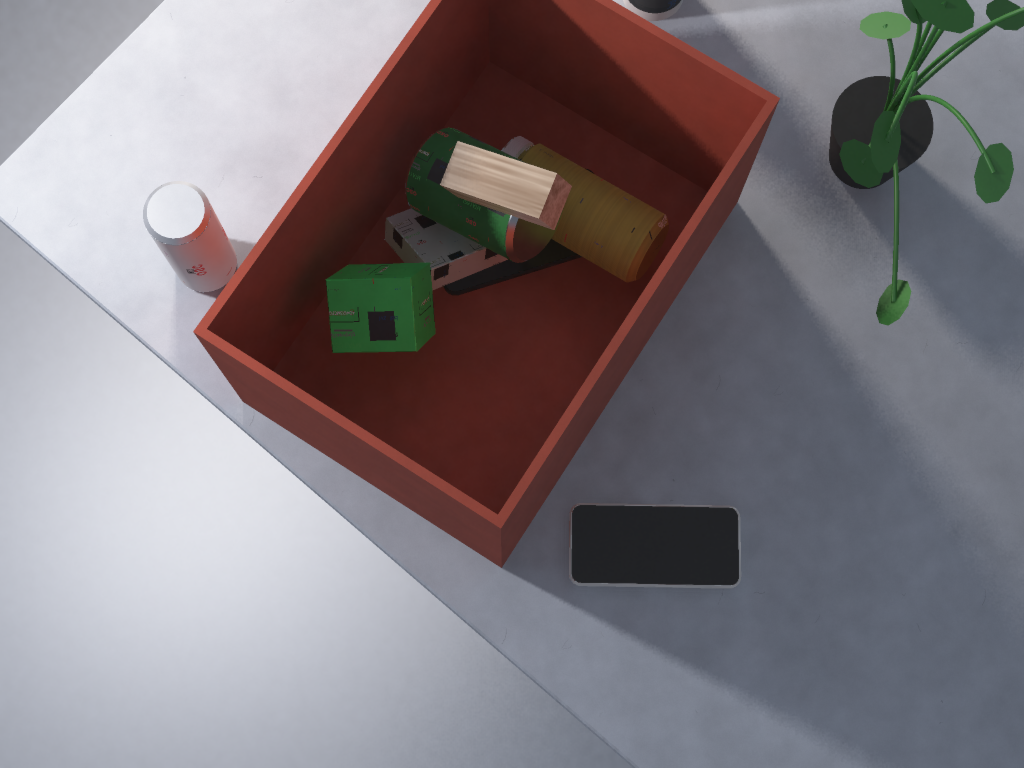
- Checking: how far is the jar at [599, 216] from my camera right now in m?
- 1.28 m
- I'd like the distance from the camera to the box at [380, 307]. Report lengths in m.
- 1.23 m
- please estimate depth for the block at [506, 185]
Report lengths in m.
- 1.18 m
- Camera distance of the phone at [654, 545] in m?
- 1.30 m
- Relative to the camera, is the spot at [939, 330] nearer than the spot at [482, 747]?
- yes
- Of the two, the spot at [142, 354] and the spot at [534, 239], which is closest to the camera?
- the spot at [534, 239]
